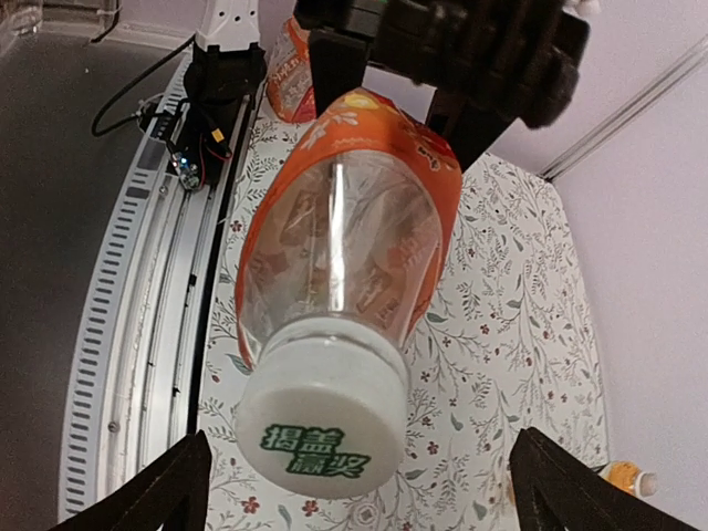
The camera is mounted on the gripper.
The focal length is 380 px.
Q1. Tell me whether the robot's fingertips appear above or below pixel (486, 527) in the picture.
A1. Above.

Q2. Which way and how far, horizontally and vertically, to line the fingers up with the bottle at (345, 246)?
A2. Left by 0.1 inches, up by 2.2 inches.

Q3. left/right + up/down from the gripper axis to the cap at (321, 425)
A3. Left by 0.3 inches, up by 1.7 inches.

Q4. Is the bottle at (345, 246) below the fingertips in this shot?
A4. No.

